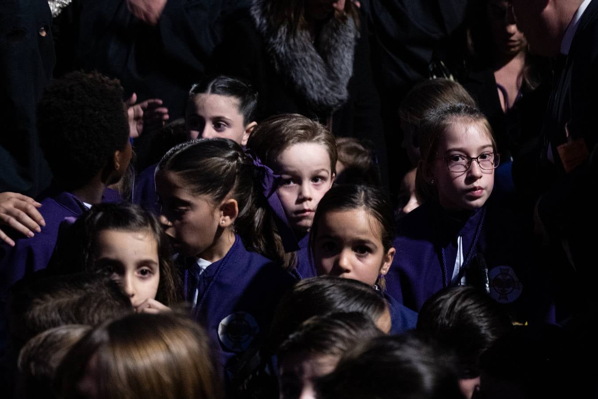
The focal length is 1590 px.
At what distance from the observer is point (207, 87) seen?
786 centimetres

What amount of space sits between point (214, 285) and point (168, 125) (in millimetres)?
2603

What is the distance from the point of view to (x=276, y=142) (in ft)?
23.5

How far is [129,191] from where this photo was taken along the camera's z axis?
24.1 feet

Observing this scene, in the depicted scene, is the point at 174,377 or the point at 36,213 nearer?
the point at 174,377

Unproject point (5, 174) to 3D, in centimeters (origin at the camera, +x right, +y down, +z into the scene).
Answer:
(-141, -12, 766)

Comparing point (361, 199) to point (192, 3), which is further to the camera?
point (192, 3)

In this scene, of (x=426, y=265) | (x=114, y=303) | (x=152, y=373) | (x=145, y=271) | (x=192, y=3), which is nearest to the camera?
(x=152, y=373)

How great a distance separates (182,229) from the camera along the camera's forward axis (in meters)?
5.87

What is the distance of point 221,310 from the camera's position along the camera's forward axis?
5.70 meters

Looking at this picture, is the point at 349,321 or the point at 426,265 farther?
the point at 426,265

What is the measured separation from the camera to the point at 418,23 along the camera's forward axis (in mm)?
9180

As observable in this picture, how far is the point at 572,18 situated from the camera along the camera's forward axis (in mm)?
5414

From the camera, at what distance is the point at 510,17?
844cm

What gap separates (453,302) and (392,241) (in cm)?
130

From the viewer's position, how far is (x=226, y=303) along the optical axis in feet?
18.8

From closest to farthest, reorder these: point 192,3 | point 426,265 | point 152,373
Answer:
1. point 152,373
2. point 426,265
3. point 192,3

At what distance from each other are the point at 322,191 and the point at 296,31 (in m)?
1.54

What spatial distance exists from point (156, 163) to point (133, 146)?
0.77 metres

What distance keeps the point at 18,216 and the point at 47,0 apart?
279cm

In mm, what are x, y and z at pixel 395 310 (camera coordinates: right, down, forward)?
(329, 376, 5395)

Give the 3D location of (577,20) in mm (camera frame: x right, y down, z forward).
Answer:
(937, -602, 5348)

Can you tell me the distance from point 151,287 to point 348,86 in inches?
154
